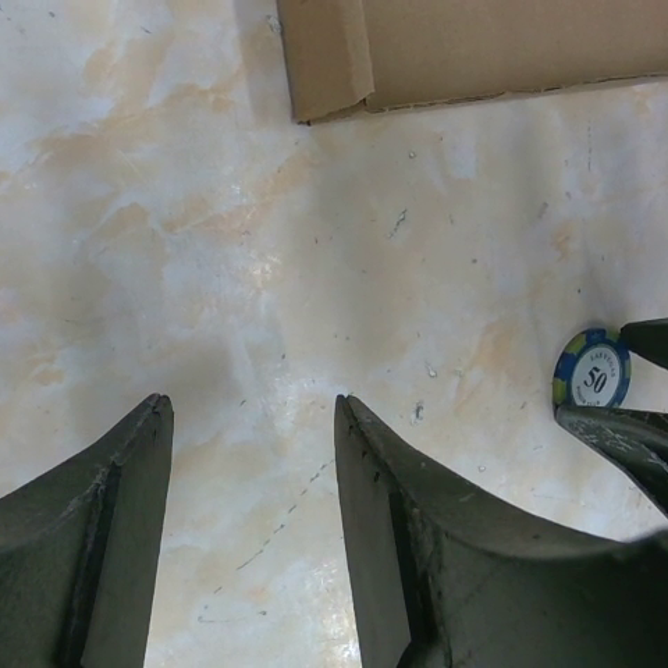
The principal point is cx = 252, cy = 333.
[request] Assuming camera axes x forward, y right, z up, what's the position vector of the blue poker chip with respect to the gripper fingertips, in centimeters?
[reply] (8.2, 13.2, 0.4)
